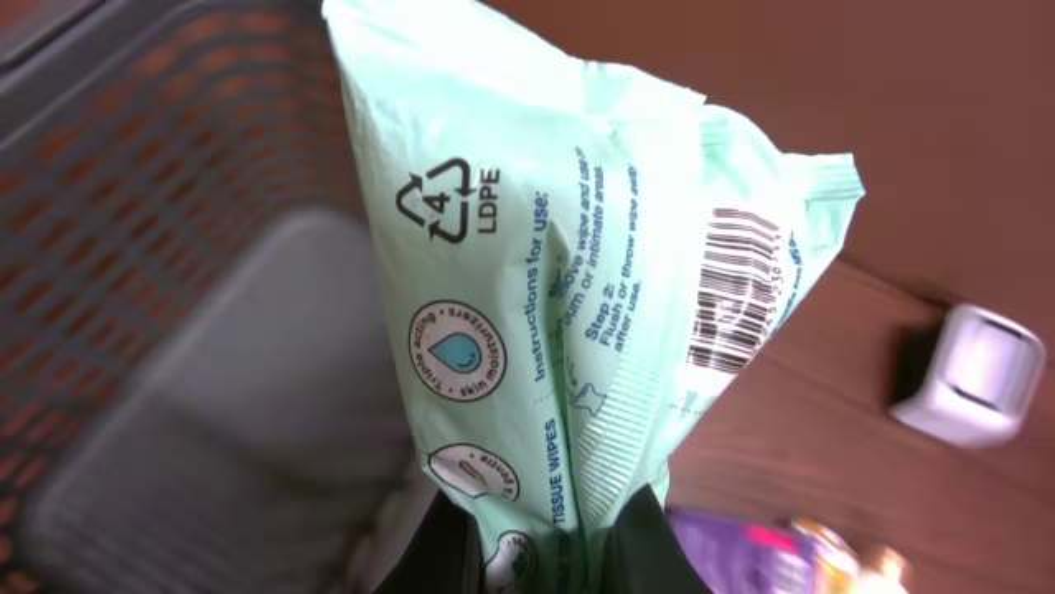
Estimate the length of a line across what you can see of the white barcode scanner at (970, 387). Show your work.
Actual size ≈ 13.7 cm
Edge pixels: (945, 439), (1004, 319)
Size in the image = √((1004 - 945)² + (439 - 319)²) = 134 px
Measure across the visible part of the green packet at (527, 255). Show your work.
Actual size ≈ 6.6 cm
Edge pixels: (436, 479), (606, 65)
Size in the image = √((606 - 436)² + (479 - 65)²) = 448 px
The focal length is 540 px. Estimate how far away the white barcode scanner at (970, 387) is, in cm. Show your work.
Distance = focal length × actual size / size in the image = 540 × 13.7 / 134 = 55.2 cm
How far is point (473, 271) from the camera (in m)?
0.063
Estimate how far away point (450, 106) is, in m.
0.066
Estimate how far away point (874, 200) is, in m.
0.571
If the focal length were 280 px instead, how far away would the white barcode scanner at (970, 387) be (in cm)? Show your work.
Distance = focal length × actual size / size in the image = 280 × 13.7 / 134 = 28.6 cm
